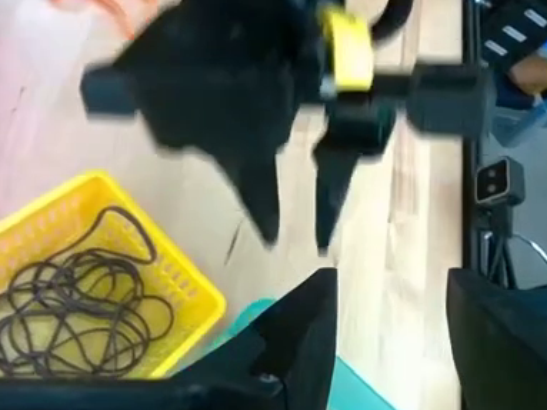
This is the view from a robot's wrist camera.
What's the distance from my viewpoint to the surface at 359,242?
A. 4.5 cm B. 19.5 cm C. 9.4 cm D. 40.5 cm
D.

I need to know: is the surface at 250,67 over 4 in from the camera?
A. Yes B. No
A.

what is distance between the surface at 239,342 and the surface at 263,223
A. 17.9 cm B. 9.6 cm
A.

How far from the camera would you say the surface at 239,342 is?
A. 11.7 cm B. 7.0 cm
B.

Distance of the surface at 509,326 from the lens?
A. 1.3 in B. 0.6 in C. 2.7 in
C.

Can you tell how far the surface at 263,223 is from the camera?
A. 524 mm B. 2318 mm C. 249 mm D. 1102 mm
C.

